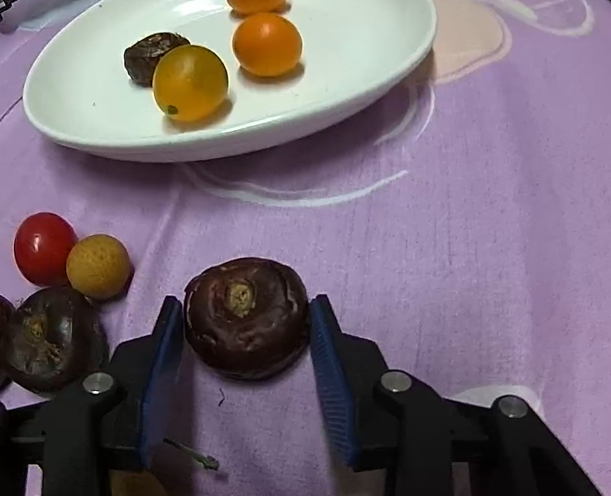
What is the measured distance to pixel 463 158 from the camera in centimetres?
16.4

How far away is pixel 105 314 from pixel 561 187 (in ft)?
0.65

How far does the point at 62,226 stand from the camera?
0.14m

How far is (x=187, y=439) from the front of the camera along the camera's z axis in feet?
0.37

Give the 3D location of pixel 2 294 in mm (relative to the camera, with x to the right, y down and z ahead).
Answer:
(-137, 25, 144)

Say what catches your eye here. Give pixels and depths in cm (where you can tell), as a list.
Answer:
- red tomato (45, 247): 13.1 cm
- yellow round fruit (98, 266): 12.9 cm
- dark brown water chestnut (247, 315)

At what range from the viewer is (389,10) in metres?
0.22

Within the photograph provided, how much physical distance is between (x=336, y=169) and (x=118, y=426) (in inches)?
5.26

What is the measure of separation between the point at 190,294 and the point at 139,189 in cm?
7.6

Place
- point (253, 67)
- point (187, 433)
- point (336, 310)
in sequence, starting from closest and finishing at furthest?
1. point (187, 433)
2. point (336, 310)
3. point (253, 67)

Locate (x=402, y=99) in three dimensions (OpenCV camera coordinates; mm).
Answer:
(52, -75, 192)

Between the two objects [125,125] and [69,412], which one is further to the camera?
[125,125]

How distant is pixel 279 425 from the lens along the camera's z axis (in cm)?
11.4

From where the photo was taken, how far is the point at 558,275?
0.13 meters

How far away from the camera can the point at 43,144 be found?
0.655 feet

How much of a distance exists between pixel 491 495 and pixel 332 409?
45 mm

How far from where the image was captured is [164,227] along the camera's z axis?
159mm

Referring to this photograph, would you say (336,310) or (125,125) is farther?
(125,125)
